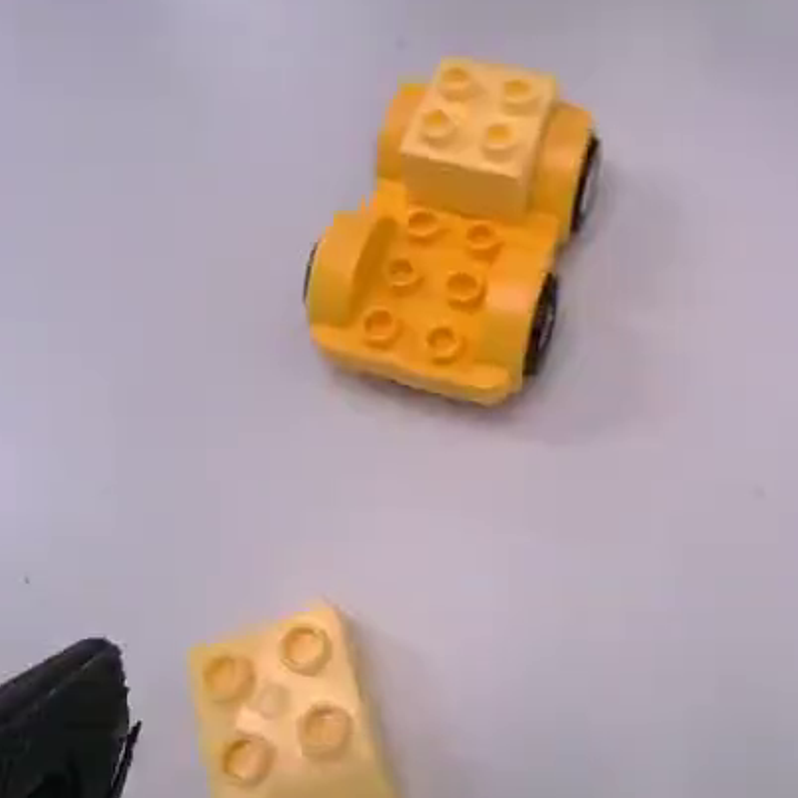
Q: Split the photo with one vertical cut so the paler yellow block at pixel (286, 733) and the yellow car at pixel (427, 286) land in different parts: is the paler yellow block at pixel (286, 733) in the left or right part?
A: Left.
Q: Suppose the picture is reflected across a vertical line. Would the yellow car at pixel (427, 286) then sit to the right or left of the paler yellow block at pixel (286, 733)?
A: Left.
Q: If the photo were a map with north at the top, would the paler yellow block at pixel (286, 733) be north of the yellow car at pixel (427, 286)?
A: No.
